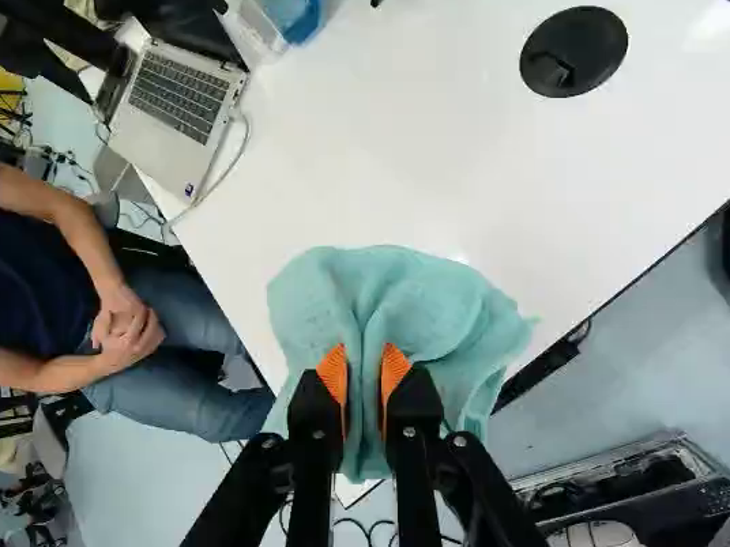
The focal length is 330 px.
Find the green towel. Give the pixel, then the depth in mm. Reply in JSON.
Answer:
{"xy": [437, 302], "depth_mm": 191}

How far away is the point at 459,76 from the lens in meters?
0.36

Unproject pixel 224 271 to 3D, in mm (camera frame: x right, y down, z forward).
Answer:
(-212, -2, 486)

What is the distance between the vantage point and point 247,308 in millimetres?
455

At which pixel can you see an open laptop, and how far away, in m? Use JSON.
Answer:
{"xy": [173, 106], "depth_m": 0.574}

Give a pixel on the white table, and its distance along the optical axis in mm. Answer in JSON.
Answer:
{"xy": [391, 166], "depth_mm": 386}

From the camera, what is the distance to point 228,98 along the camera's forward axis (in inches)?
20.18

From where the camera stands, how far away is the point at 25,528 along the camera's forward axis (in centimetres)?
204.1

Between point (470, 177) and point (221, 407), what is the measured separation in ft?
2.64

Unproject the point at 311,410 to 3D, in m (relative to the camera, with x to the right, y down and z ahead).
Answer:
(-0.021, 0.052, 0.120)

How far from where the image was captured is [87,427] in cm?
204.9

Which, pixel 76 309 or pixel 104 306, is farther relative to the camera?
pixel 76 309

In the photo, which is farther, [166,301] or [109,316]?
[166,301]

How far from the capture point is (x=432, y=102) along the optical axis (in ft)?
1.23

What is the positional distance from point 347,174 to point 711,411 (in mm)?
1052

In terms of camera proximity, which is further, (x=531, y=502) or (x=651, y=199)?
(x=531, y=502)

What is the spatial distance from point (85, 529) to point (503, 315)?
3.10 meters

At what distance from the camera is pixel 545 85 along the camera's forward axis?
32.4 cm

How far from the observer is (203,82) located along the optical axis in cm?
54.4

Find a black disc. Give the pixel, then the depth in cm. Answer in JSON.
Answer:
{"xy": [574, 51], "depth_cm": 31.6}

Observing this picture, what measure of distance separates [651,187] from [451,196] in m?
0.17
